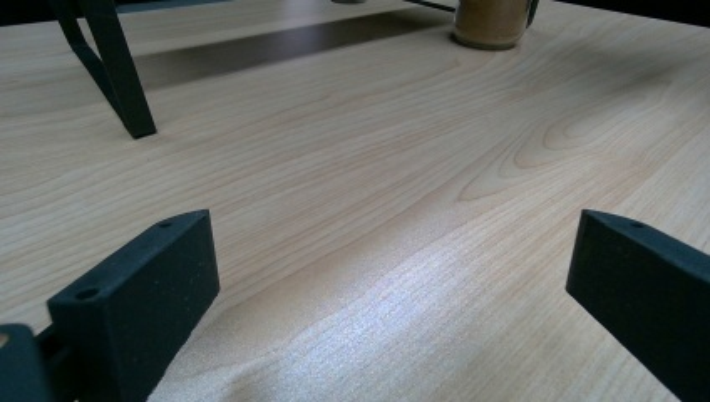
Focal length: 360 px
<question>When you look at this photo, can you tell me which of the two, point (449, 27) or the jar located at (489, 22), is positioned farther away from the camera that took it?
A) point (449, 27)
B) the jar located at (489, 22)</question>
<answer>A</answer>
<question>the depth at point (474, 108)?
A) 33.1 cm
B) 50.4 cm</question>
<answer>A</answer>
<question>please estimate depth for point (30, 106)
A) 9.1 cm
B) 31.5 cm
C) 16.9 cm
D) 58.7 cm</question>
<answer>B</answer>
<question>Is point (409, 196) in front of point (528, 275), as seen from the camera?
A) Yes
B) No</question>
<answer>B</answer>
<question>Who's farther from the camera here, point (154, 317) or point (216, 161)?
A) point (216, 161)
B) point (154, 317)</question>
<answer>A</answer>
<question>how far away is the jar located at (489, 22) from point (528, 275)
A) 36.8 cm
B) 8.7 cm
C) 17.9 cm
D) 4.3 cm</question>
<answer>A</answer>
